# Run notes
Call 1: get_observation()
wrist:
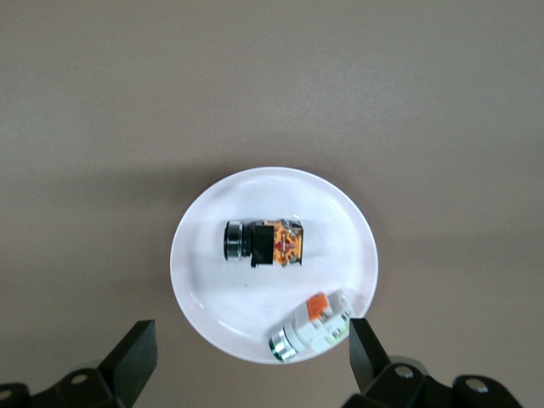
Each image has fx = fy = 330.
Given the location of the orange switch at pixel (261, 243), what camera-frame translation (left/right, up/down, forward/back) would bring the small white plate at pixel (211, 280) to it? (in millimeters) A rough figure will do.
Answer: right: 48, up: 40, back: 36
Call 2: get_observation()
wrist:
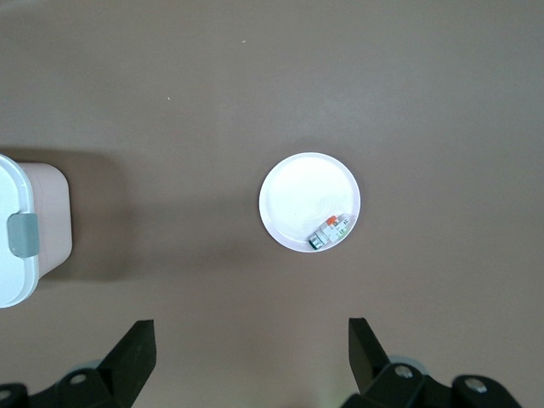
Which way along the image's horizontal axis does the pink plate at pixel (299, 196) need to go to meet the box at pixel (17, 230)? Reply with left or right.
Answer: left
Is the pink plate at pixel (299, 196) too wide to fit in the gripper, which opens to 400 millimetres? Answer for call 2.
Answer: no
